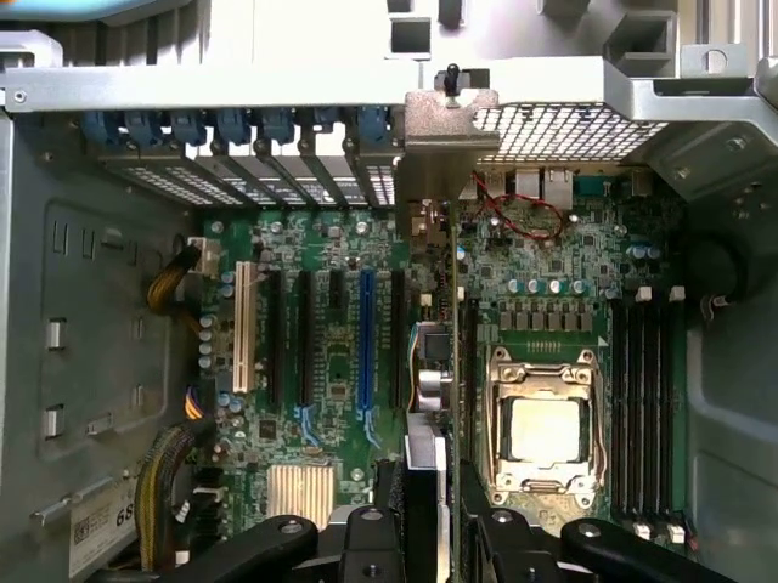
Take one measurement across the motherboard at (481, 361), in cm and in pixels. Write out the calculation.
True size ≈ 31.6 cm
Edge pixels: (199, 361), (682, 361)
Size in pixels = 682 - 199 = 483 px
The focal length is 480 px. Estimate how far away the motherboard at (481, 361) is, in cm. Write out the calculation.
Depth = focal length · true size / size in pixels = 480 · 31.6 / 483 = 31.4 cm
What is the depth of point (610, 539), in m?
0.089
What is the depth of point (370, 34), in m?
0.346
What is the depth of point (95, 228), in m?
0.233
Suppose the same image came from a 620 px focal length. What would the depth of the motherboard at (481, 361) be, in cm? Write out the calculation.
Depth = focal length · true size / size in pixels = 620 · 31.6 / 483 = 40.6 cm
